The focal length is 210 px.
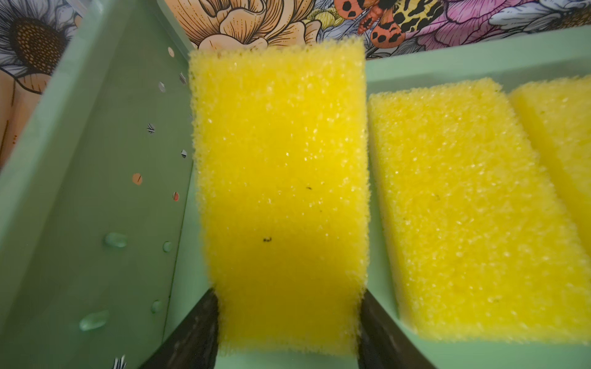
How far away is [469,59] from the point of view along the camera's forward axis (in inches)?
5.72

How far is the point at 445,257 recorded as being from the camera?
89mm

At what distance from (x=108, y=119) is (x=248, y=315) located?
0.102 m

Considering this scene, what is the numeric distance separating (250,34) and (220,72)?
0.302 metres

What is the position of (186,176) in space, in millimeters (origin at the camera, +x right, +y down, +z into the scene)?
(-73, -1, 150)

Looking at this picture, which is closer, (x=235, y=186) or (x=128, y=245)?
(x=235, y=186)

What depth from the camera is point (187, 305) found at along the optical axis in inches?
4.80

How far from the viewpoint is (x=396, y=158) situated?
10.8cm

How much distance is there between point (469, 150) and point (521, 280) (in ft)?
0.178

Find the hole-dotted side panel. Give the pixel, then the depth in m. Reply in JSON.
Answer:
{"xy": [95, 191], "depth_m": 0.088}

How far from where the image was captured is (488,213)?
91 millimetres

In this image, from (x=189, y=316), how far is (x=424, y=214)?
10.5cm

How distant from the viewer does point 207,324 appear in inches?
3.08

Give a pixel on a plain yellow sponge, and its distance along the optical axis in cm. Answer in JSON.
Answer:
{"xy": [281, 191], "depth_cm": 7.4}

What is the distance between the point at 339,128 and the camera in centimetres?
7.2

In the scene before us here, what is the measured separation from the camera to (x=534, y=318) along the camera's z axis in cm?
7.8

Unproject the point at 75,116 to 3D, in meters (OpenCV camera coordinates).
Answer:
(-0.078, -0.021, 0.076)

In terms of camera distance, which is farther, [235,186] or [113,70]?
[113,70]
